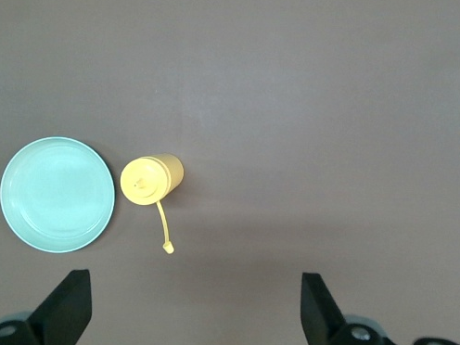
Measured side to side, is the mint-green plate larger than 10 cm?
yes
what is distance of the mint-green plate to the camera
Answer in cm. No need to be exact. Digits only.
63
